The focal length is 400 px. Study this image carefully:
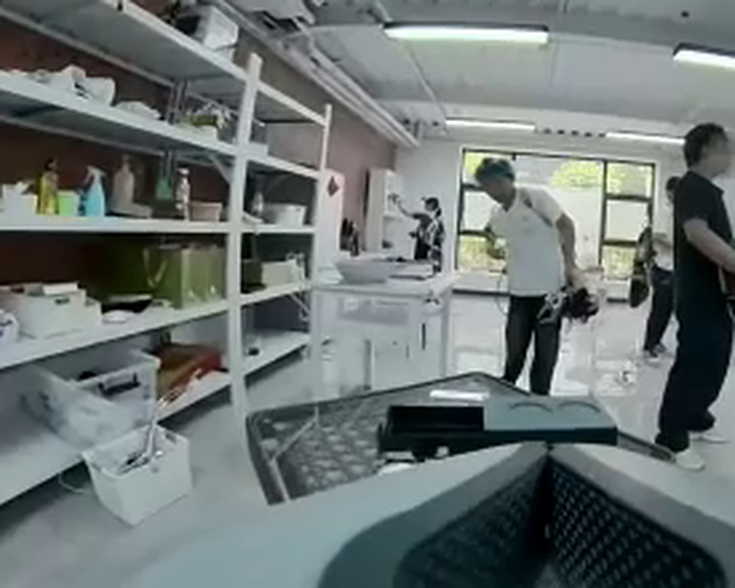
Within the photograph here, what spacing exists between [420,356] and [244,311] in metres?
1.48

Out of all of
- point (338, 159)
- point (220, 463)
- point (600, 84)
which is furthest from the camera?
point (338, 159)

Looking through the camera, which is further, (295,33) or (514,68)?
(514,68)

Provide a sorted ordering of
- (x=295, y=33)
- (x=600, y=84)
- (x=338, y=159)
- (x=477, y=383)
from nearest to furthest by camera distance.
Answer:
(x=477, y=383) < (x=295, y=33) < (x=600, y=84) < (x=338, y=159)

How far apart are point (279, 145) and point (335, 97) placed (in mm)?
1104

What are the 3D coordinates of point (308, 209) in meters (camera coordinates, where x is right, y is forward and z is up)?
(-0.485, 3.366, 0.661)

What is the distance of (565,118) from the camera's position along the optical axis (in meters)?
4.22

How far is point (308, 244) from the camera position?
337.6cm

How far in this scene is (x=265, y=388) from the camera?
109.23 inches

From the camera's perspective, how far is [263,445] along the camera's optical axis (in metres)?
0.78

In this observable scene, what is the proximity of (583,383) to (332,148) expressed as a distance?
366.3 centimetres

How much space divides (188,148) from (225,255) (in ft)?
2.05

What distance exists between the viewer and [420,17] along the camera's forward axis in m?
2.85

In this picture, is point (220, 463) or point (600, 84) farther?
point (600, 84)

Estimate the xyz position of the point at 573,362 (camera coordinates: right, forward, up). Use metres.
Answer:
(1.662, 3.075, -0.616)

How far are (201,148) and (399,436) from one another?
2.02 metres

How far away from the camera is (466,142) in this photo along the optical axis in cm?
509.0

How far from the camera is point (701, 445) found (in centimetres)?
156.9

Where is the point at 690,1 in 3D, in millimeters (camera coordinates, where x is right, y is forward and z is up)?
(2058, 1747, 2092)

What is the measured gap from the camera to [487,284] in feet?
17.32

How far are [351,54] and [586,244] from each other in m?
3.61

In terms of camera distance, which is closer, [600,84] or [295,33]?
[295,33]

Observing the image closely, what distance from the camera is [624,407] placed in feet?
7.02
